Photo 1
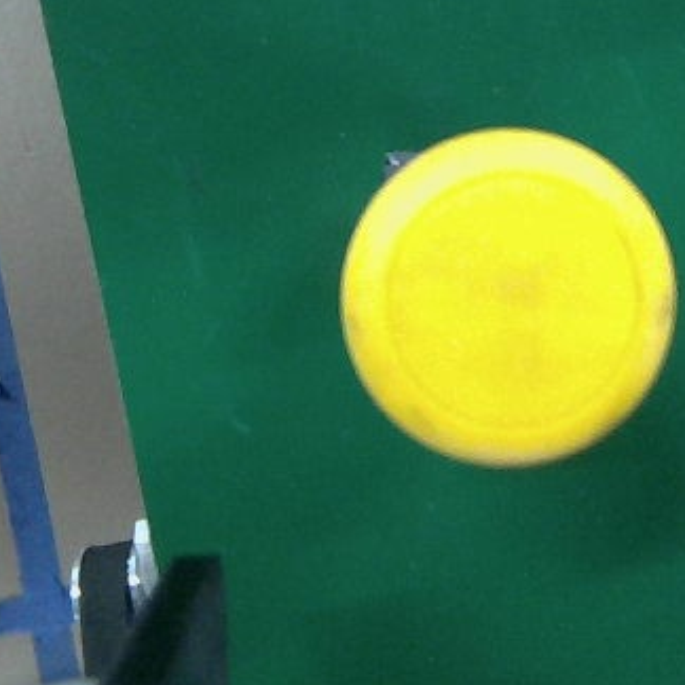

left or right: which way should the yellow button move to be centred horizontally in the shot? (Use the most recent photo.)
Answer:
left
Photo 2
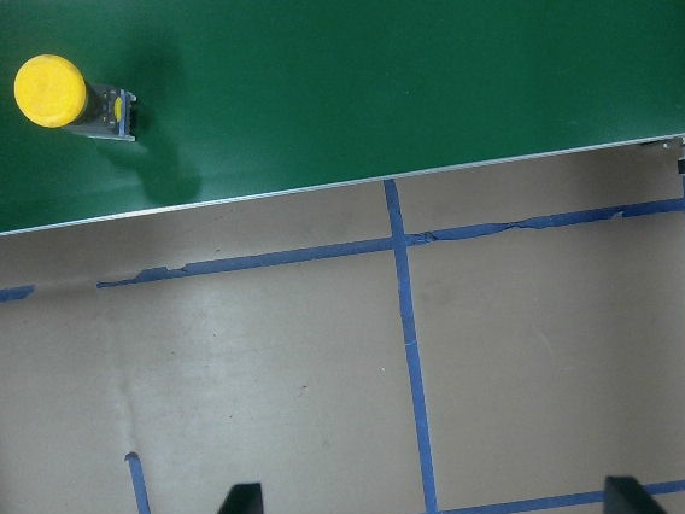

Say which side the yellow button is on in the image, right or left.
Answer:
left
